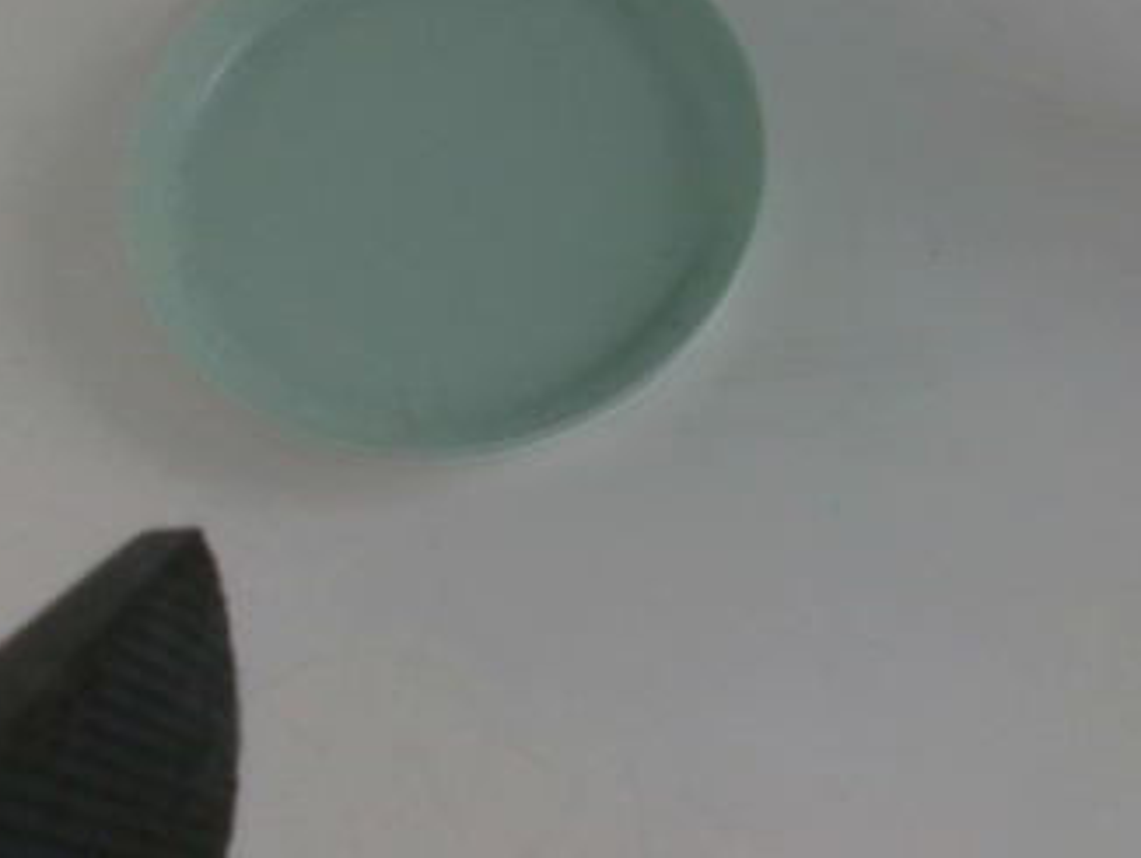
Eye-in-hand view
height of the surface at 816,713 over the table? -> 0.0 centimetres
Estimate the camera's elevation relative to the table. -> 41.3 centimetres
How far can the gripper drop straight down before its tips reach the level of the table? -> 29.6 centimetres
